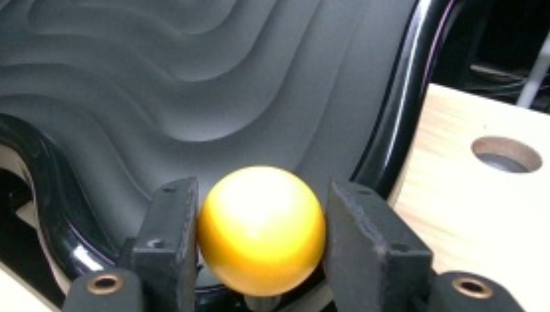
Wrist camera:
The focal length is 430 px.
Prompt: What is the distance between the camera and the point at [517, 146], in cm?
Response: That's 37.8 cm.

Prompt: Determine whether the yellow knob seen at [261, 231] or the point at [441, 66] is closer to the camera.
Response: That would be the yellow knob seen at [261, 231].

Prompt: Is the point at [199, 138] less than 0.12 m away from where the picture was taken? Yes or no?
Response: No

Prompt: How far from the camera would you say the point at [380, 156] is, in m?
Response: It's 0.142 m away.

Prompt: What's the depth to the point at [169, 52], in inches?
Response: I'd say 7.6 in.

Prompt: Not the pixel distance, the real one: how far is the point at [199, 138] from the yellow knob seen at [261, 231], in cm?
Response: My estimate is 8.8 cm.

